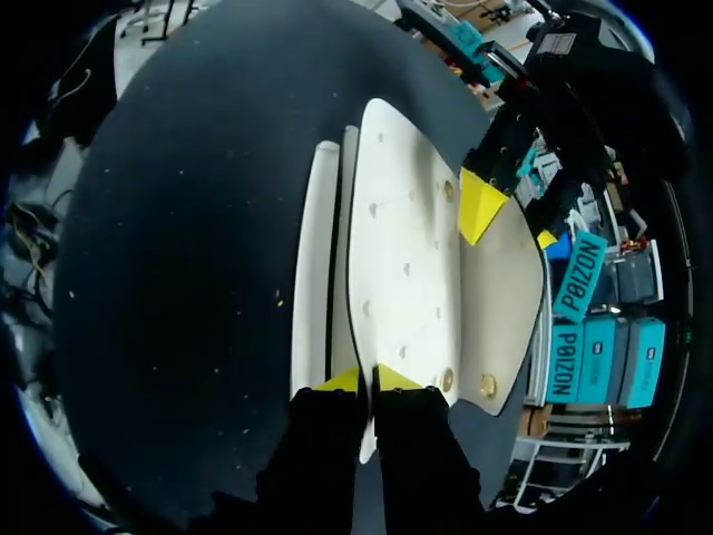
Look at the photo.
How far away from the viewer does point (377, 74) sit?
It's roughly 22.0 cm from the lens.

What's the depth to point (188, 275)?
Somewhere near 9.8 cm.

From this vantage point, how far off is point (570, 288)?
Its depth is about 67.5 cm.

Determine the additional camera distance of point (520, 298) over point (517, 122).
Close to 4.7 cm.

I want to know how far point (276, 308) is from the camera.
Roughly 12.8 cm.

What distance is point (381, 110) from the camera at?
Roughly 12.8 cm.

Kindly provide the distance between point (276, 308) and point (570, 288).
It's about 100.4 cm.

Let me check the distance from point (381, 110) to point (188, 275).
15.3 cm or so.

